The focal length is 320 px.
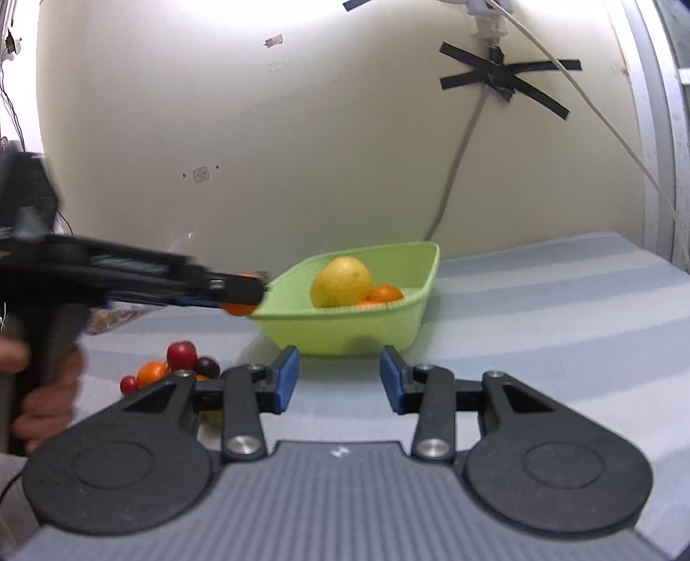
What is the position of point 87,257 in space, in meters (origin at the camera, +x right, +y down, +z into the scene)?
(-0.113, -0.009, 0.113)

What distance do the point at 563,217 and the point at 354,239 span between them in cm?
33.3

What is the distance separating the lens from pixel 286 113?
1.428ft

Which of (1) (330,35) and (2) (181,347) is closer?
(2) (181,347)

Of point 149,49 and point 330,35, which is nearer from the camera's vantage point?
point 330,35

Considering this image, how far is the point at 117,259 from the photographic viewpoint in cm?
12.1

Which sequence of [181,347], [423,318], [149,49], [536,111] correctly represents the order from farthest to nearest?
[149,49], [536,111], [423,318], [181,347]

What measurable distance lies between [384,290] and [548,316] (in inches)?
6.29

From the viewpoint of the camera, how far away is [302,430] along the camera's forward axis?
0.202 metres

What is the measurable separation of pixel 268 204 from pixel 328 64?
24.1cm

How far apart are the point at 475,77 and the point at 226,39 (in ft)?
1.292

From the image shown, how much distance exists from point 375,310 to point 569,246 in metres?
0.338

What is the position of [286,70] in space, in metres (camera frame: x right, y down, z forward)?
(-0.078, -0.313, 0.407)

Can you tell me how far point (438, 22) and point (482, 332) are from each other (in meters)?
0.412

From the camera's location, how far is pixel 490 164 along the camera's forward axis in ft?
1.305

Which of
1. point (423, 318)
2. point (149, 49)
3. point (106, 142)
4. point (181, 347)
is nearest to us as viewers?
point (181, 347)

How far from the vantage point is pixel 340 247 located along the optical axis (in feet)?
1.649

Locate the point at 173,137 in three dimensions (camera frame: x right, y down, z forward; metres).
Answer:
(-0.301, -0.257, 0.489)

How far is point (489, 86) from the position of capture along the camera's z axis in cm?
35.0

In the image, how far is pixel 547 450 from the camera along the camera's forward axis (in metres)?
0.047

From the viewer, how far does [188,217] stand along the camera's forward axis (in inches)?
21.57

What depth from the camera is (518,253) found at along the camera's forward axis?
0.399 meters

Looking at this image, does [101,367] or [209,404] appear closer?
[209,404]
